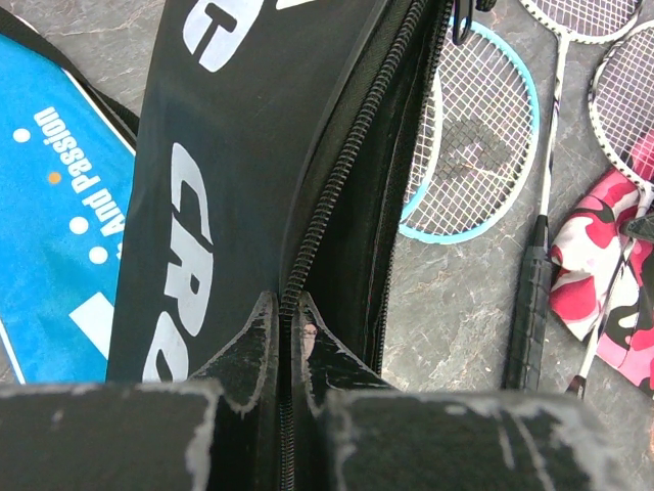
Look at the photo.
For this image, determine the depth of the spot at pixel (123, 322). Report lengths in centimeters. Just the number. 25.5
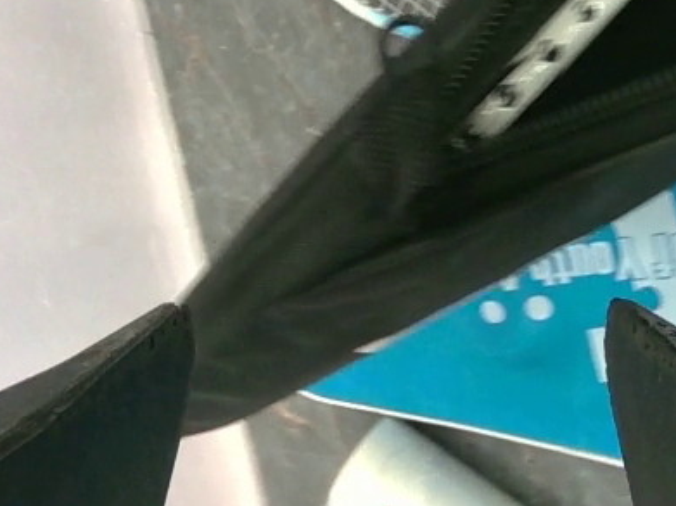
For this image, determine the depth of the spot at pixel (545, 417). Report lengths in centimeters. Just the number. 36.2
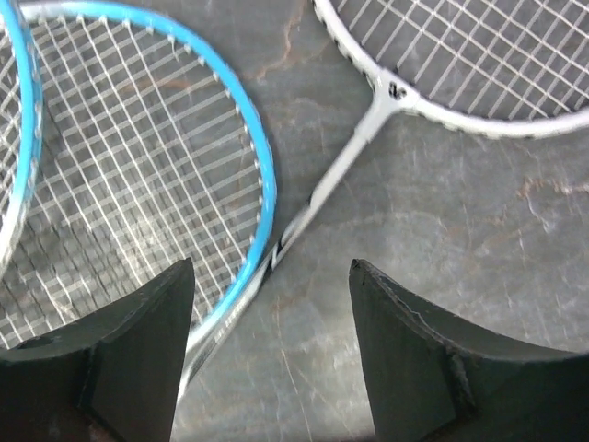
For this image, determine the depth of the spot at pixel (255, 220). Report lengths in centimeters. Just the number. 19.7
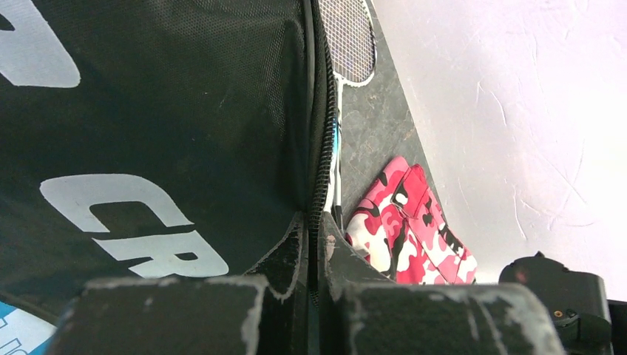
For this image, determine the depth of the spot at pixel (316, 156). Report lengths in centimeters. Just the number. 12.0
